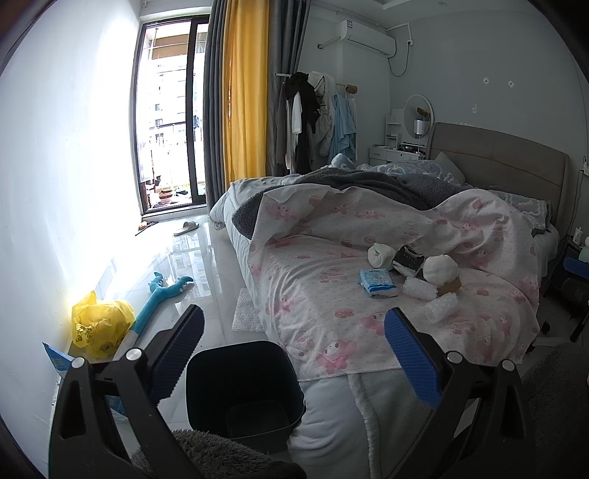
Which is nearest the camera out of the spot at pixel (151, 273) and the spot at pixel (342, 64)? -> The spot at pixel (151, 273).
distance camera the spot at pixel (394, 86)
No need to be exact. -> 2.2m.
nearer the camera? the spot at pixel (254, 434) or the spot at pixel (299, 73) -> The spot at pixel (254, 434).
the camera and the spot at pixel (130, 281) more than 2m apart? (Y/N) -> N.
How far is the spot at pixel (301, 76) from me, looking through this camera? No need to be exact. -> 1.7m.
dist the spot at pixel (254, 434) to the spot at pixel (394, 86)? No need to be exact. -> 3.4m.
